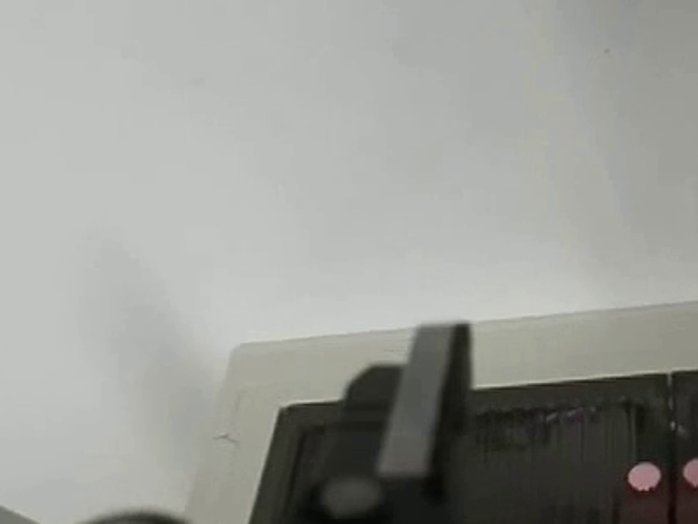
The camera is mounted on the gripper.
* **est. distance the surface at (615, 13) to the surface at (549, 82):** 5 centimetres
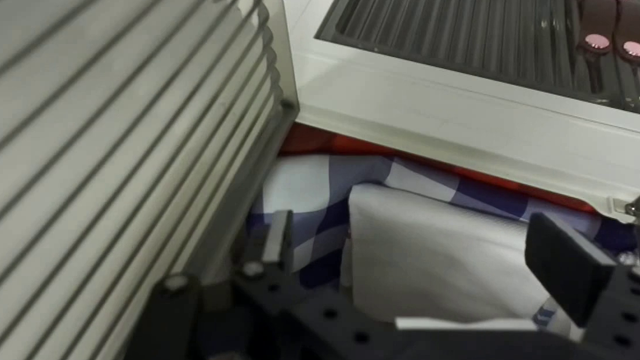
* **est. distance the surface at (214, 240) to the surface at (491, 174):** 16 centimetres
